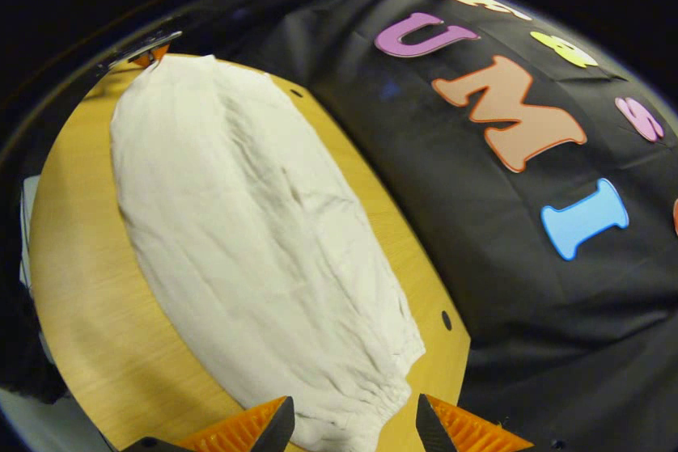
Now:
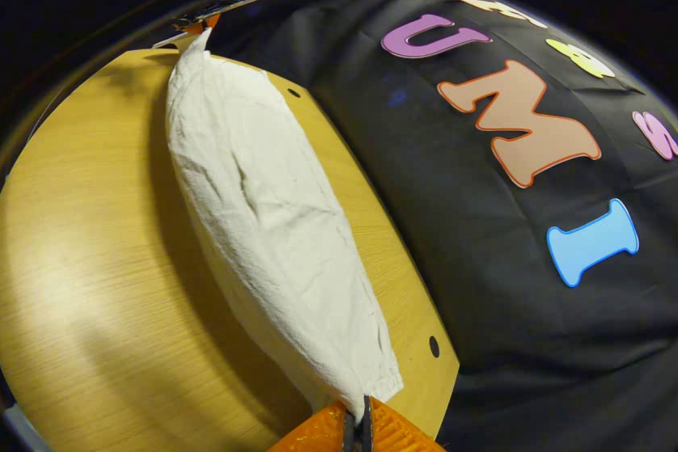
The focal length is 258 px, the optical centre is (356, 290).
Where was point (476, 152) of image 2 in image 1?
[472, 141]
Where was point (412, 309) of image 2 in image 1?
[424, 286]
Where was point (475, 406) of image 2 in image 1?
[488, 381]
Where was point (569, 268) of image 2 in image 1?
[565, 243]
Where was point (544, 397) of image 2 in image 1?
[553, 368]
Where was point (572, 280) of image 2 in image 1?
[568, 254]
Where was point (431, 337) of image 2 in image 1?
[443, 312]
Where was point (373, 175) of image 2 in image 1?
[377, 166]
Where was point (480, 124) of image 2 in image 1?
[473, 116]
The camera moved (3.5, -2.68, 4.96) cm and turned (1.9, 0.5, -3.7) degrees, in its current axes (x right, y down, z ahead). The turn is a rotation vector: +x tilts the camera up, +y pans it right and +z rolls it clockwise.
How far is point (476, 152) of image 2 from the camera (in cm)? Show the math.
Same point in image 1: (472, 141)
Lens distortion: too large to triangulate
Depth by eye ≈ 47.1 cm
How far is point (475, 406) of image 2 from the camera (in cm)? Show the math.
Same point in image 1: (488, 381)
Lens distortion: too large to triangulate
Depth by eye ≈ 71.2 cm
